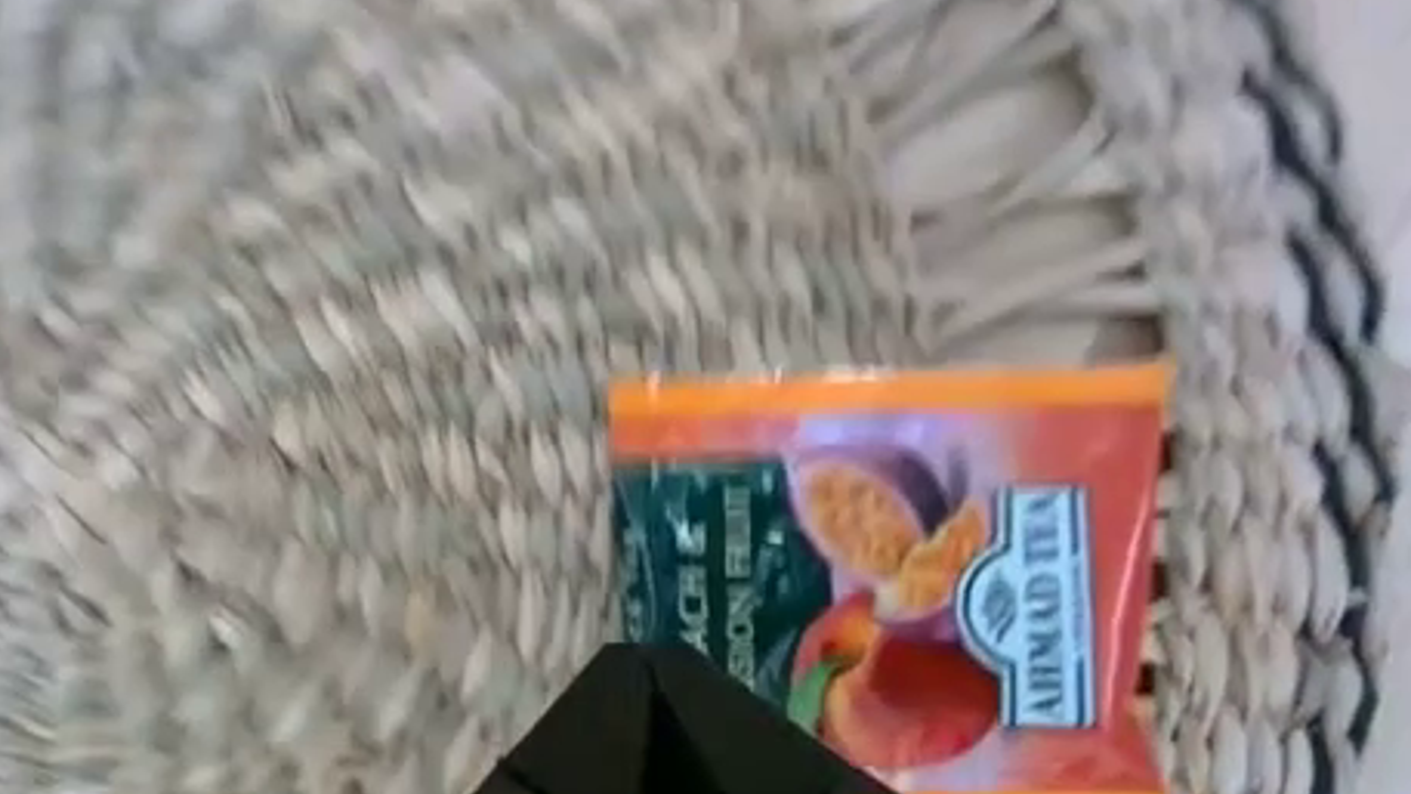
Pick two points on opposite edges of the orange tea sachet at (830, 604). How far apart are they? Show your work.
Actual span ≈ 7.1 cm
Opposite edges: (624, 611), (1146, 595)
Apparent span = √((1146 - 624)² + (611 - 595)²) = 522 px
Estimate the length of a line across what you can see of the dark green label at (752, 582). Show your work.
Actual span ≈ 2.8 cm
Opposite edges: (621, 586), (827, 580)
Apparent span = √((827 - 621)² + (586 - 580)²) = 206 px
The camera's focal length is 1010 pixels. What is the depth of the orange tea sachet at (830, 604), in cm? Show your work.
Distance = focal length · actual span / apparent span = 1010 · 7.1 / 522 = 13.7 cm
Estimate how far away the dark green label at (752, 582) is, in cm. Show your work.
Distance = focal length · actual span / apparent span = 1010 · 2.8 / 206 = 13.7 cm
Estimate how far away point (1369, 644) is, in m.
0.14
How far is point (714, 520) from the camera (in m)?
0.14
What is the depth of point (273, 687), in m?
0.15
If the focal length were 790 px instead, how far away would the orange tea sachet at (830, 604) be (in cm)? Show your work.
Distance = focal length · actual span / apparent span = 790 · 7.1 / 522 = 10.7 cm
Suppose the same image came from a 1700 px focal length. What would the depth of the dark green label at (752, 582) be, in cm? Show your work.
Distance = focal length · actual span / apparent span = 1700 · 2.8 / 206 = 23.1 cm
